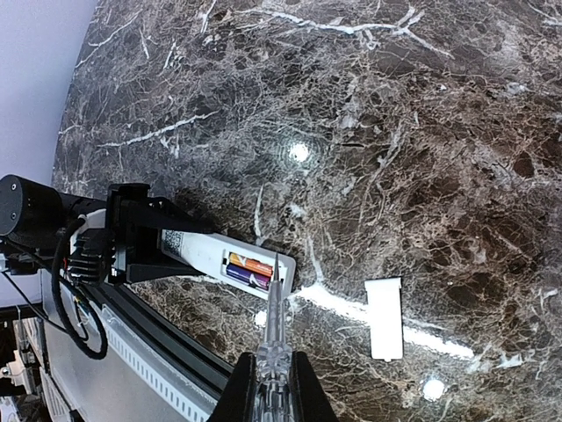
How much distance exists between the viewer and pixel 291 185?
244mm

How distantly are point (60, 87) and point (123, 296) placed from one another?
21.37 inches

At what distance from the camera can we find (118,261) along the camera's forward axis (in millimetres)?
255

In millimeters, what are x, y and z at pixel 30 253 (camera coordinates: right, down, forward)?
(-266, 46, 254)

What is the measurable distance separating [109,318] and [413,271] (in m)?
0.43

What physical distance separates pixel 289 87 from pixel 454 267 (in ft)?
0.64

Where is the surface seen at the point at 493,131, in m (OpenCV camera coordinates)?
(0.149, -0.054, 0.161)

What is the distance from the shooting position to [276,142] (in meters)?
0.25

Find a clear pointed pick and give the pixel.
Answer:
(274,325)

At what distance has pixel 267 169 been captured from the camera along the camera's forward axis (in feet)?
0.84

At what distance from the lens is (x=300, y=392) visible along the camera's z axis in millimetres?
68

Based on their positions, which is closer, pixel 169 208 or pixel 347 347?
pixel 347 347

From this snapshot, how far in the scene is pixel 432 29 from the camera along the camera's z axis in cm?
17.9

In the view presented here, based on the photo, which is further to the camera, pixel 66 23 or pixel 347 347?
pixel 66 23

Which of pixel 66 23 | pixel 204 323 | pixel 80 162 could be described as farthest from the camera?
pixel 66 23

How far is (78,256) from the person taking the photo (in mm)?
177

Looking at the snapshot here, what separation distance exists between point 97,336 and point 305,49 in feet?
1.75

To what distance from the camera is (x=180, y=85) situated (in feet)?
1.06
